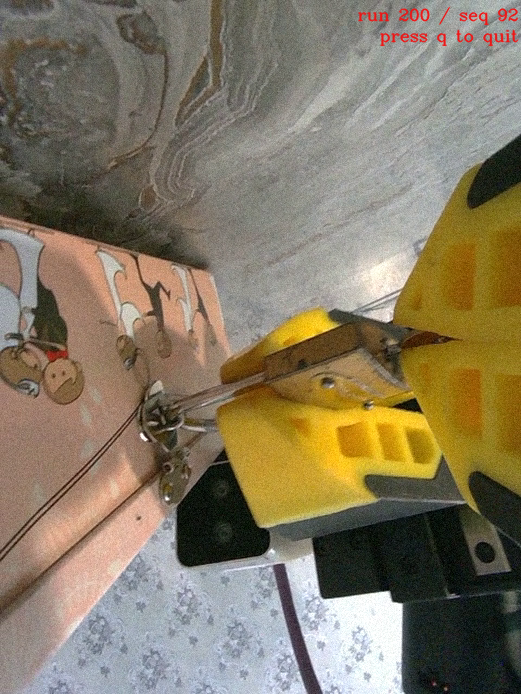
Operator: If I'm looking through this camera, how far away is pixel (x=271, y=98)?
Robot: About 100 millimetres.
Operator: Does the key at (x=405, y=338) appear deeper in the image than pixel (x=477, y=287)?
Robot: Yep.
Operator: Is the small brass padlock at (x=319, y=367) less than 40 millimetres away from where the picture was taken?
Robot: Nope.
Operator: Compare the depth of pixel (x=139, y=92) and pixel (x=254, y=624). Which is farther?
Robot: Pixel (x=254, y=624).
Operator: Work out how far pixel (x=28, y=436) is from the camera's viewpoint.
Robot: About 84 millimetres.
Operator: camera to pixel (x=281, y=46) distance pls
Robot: About 85 millimetres.
